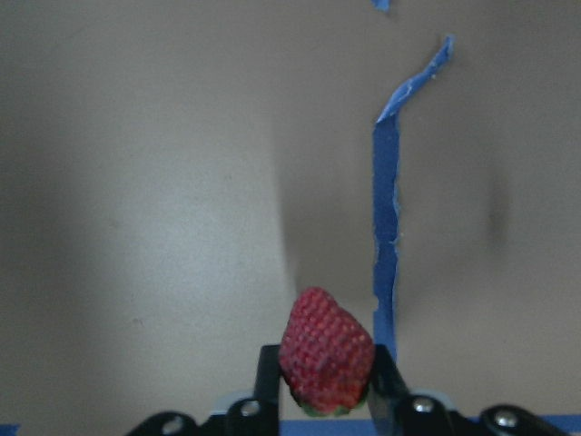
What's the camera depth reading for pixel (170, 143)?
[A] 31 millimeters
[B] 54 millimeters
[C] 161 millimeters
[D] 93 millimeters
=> C
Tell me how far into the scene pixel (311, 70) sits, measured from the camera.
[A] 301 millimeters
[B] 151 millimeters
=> B
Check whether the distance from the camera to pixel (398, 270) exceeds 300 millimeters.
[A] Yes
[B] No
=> B
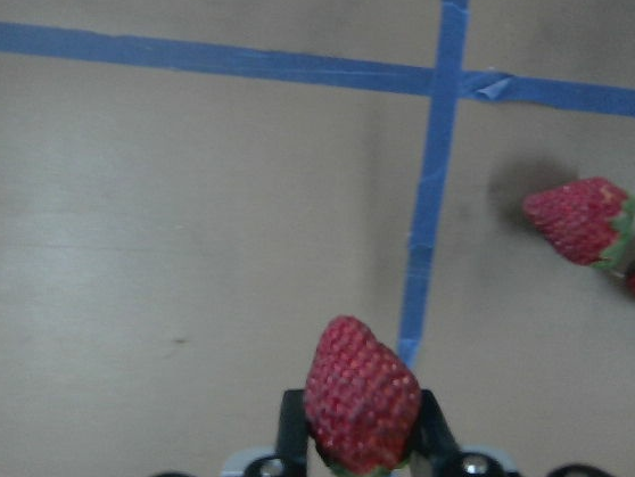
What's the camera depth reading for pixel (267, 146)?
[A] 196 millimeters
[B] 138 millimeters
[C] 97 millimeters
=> A
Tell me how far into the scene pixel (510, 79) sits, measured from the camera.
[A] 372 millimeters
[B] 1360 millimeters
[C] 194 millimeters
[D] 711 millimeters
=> C
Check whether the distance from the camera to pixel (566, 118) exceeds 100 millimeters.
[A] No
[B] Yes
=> B
